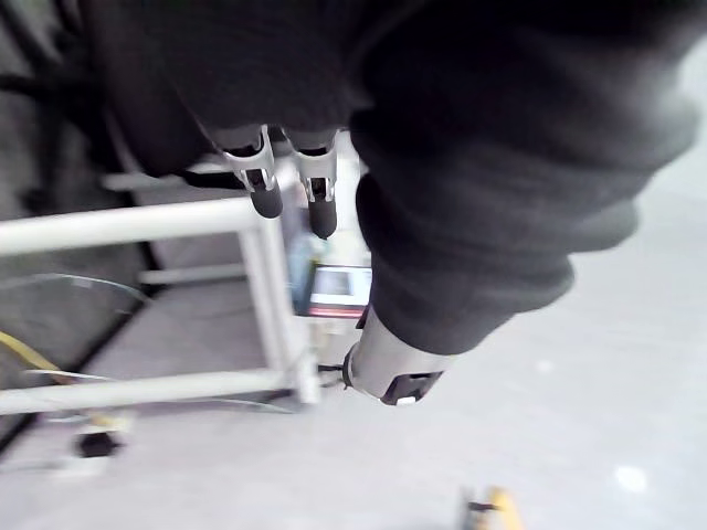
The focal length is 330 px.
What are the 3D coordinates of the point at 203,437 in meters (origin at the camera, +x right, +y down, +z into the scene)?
(-0.334, 0.342, 0.719)

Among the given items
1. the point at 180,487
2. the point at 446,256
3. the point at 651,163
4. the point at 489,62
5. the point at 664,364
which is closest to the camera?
the point at 489,62

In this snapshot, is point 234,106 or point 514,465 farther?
point 514,465

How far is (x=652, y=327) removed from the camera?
37.46 inches

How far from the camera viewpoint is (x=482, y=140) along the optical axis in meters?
0.08

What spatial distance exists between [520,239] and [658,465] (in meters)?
0.80

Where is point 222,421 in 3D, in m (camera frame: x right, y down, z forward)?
(-0.309, 0.322, 0.754)

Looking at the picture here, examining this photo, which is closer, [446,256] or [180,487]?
[446,256]

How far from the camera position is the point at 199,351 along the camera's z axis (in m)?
1.00

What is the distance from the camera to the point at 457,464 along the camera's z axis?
2.067 feet

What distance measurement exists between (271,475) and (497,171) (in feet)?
2.31

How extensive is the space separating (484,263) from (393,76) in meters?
0.07

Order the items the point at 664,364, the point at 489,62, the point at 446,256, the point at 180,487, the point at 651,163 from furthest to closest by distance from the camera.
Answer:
the point at 664,364 > the point at 180,487 > the point at 446,256 > the point at 651,163 > the point at 489,62

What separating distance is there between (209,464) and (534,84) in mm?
793

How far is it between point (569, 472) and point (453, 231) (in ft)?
2.34

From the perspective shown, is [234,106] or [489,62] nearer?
[489,62]

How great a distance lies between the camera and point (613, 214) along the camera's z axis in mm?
105

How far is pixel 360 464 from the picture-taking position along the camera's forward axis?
641 millimetres

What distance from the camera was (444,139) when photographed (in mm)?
87

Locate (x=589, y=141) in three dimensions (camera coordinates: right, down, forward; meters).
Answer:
(0.053, -0.031, 0.077)

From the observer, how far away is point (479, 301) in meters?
0.14

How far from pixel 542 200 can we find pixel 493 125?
2.8cm

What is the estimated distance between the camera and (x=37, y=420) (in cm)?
77.1
